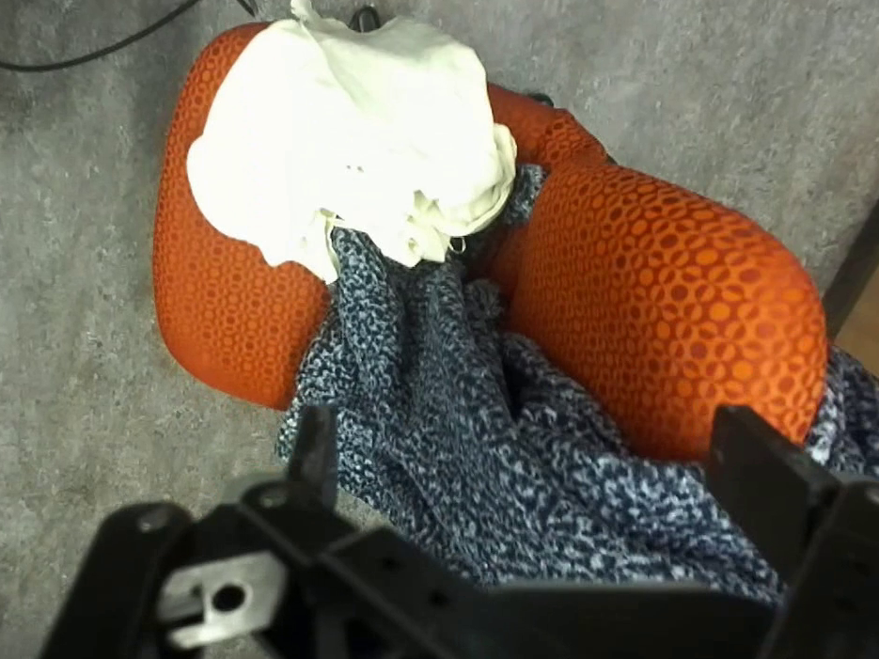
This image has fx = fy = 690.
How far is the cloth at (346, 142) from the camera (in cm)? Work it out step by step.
Real span ~ 34.9 cm
Endpoints: (222, 83), (496, 214)
Span in the image = sqrt((496 - 222)**2 + (214 - 83)**2) = 304 px
Depth = focal length * real span / span in the image = 690 * 34.9 / 304 = 79.2 cm
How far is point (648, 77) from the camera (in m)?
1.269
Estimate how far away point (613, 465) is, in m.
0.456
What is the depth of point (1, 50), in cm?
127.4
